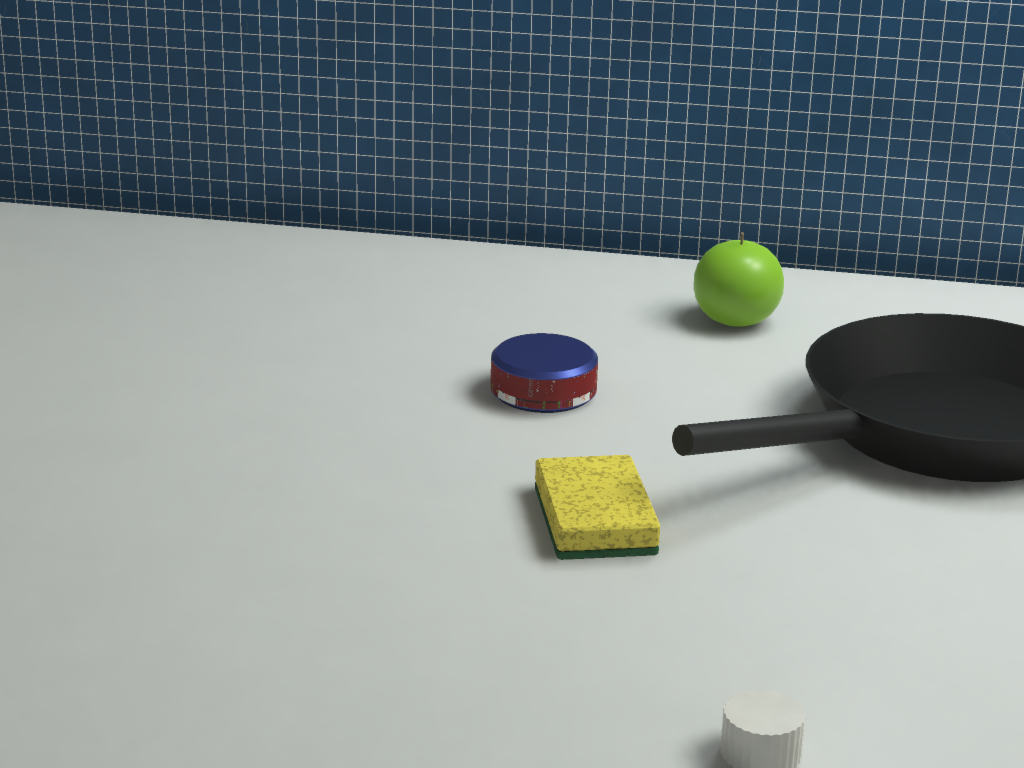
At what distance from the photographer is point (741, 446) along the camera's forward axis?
1.404 metres

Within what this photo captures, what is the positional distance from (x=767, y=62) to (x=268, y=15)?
1.545 ft

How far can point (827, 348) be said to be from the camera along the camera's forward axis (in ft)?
5.255

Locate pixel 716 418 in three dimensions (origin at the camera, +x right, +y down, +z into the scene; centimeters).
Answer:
(16.0, 2.7, 156.5)

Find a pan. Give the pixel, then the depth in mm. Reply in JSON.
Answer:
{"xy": [907, 390], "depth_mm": 1611}

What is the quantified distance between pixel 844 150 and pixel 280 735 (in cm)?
91.7

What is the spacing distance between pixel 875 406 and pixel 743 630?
1.186 feet

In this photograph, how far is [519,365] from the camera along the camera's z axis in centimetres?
156.3

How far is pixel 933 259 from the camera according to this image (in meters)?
1.876

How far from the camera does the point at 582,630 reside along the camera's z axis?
1.275m

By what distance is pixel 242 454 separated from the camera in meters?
1.489

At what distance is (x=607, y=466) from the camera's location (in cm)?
143.2

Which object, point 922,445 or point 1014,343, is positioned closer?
point 922,445

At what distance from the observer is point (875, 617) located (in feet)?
4.257

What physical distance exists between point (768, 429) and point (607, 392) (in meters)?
0.216

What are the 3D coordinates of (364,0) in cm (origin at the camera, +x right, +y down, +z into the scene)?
(-13.8, -35.8, 187.0)

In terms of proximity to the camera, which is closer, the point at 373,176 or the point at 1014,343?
the point at 1014,343

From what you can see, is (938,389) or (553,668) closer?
(553,668)
